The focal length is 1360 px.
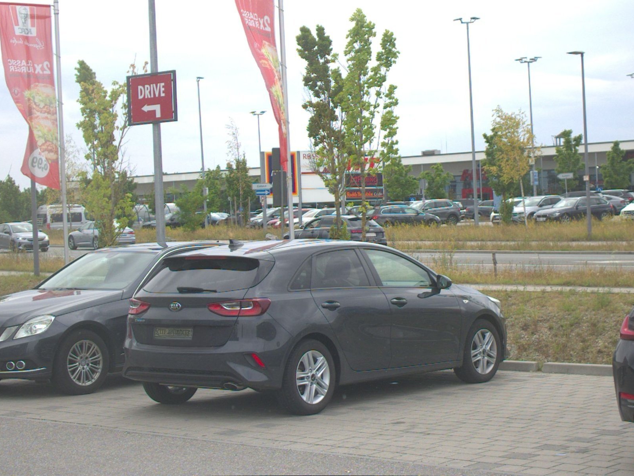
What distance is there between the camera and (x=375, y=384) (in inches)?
468

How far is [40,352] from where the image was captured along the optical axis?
41.9 feet

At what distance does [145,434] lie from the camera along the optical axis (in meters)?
10.7

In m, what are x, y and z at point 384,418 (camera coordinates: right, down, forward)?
(0.56, 1.48, 11.22)

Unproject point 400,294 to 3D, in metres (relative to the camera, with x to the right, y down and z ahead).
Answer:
(0.75, 0.51, 12.24)

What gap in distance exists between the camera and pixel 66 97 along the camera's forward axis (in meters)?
29.3

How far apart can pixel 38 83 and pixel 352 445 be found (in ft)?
67.0

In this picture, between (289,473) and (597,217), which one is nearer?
(289,473)

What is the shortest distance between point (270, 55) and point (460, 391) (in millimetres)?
10853

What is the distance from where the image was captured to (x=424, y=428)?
1055 centimetres

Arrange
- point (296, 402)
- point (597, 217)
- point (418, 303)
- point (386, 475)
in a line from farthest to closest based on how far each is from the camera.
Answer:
point (597, 217) → point (418, 303) → point (296, 402) → point (386, 475)

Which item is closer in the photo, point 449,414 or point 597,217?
point 449,414

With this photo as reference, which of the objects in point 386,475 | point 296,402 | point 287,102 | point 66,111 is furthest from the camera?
point 66,111

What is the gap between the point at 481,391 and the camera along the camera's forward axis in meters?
12.9

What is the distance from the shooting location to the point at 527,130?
186 ft

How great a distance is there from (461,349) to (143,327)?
3.06 meters

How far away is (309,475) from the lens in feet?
28.1

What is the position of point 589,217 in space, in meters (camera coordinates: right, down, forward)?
(12.45, -0.94, 62.14)

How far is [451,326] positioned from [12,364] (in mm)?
4168

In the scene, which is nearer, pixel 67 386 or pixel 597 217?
pixel 67 386

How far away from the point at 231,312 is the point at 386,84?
32.7 ft

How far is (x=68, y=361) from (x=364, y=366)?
313 centimetres

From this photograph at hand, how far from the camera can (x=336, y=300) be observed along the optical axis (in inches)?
455
